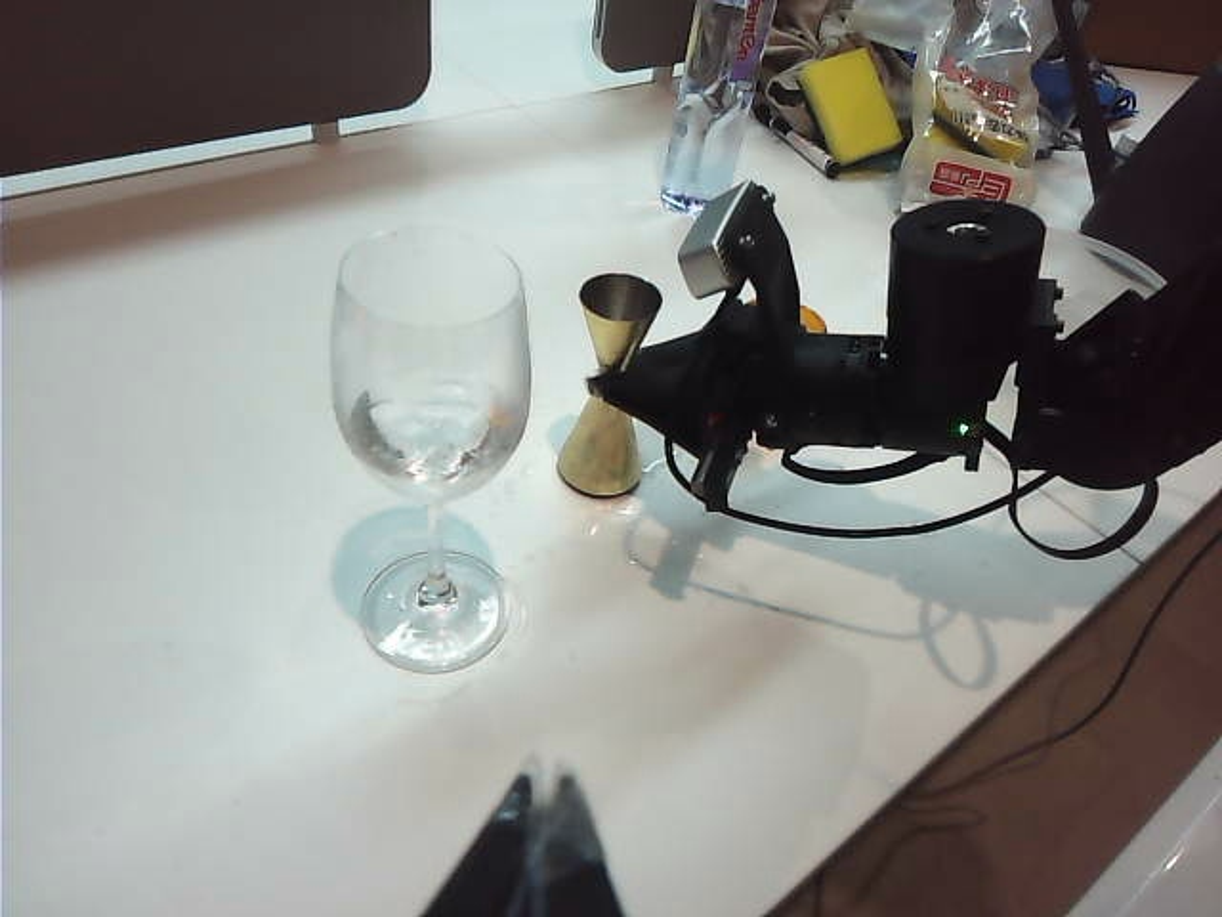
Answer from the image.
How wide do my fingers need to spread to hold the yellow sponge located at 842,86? 7.1 cm
